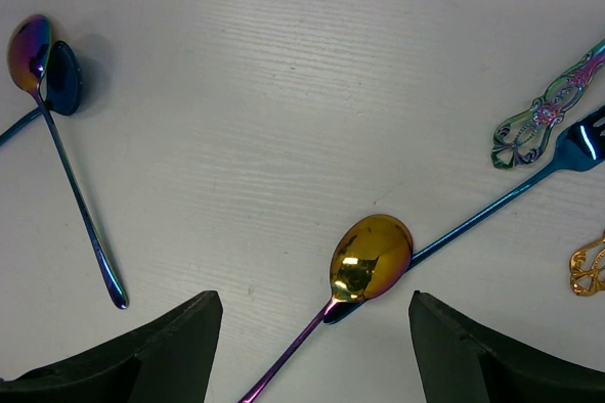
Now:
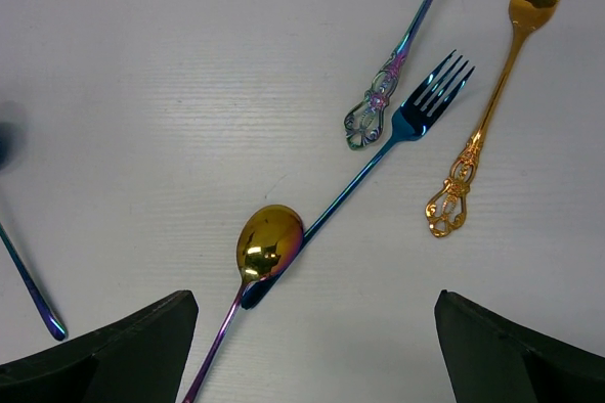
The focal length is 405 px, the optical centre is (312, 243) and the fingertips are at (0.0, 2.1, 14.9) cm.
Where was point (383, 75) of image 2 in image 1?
[565, 81]
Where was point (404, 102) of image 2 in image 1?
[580, 121]
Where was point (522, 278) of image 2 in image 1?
out of view
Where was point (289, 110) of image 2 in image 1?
[425, 104]
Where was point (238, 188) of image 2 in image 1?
[343, 185]
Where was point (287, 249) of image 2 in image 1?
[388, 267]
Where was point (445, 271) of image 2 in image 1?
[575, 334]
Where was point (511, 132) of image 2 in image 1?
out of view
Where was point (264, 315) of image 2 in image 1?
[346, 334]
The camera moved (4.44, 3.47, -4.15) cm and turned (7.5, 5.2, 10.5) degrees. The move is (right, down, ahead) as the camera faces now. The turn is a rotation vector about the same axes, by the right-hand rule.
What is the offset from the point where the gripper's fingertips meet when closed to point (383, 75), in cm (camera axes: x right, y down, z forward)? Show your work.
Match in image 1: (565, 81)
Lens distortion: small
Without the rotation = (565, 81) rotated by (-7.5, -5.2, -10.5) degrees = (481, 110)
Shift in x = 481 - 383 = 98 px
Pixels from centre = 481 - 312 = 169 px
Depth = (focal length × move right - pixels from centre × move ahead) / shift = (405 × 4.44 - 169 × (-4.15)) / 98 = (1798.2 - (-701.35)) / 98 = 2499.55 / 98 = 25.5 cm
Right of the camera = (x - centre x) × depth / focal length = (383 - 312) × 25.5 / 405 = 4.5 cm
Down from the camera = (y - centre y) × depth / focal length = (75 - 243) × 25.5 / 405 = -10.6 cm
From the fingertips = (right, down, depth) - fingertips = (4.5, -10.6, 25.5) - (0.0, 2.1, 14.9) = (4.5, -12.7, 10.6) cm
Is that point where the fingertips would close? no
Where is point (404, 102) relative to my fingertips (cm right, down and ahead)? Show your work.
Match in image 1: (580, 121)
Lens distortion: small
Without the rotation = (580, 121) rotated by (-7.5, -5.2, -10.5) degrees = (503, 142)
Shift in x = 503 - 404 = 99 px
Pixels from centre = 503 - 312 = 191 px
Depth = (focal length × move right - pixels from centre × move ahead) / shift = (405 × 4.44 - 191 × (-4.15)) / 99 = (1798.2 - (-792.65)) / 99 = 2590.85 / 99 = 26.2 cm
Right of the camera = (x - centre x) × depth / focal length = (404 - 312) × 26.2 / 405 = 6.0 cm
Down from the camera = (y - centre y) × depth / focal length = (102 - 243) × 26.2 / 405 = -9.1 cm
From the fingertips = (right, down, depth) - fingertips = (6.0, -9.1, 26.2) - (0.0, 2.1, 14.9) = (6.0, -11.2, 11.3) cm
Is that point where the fingertips would close? no
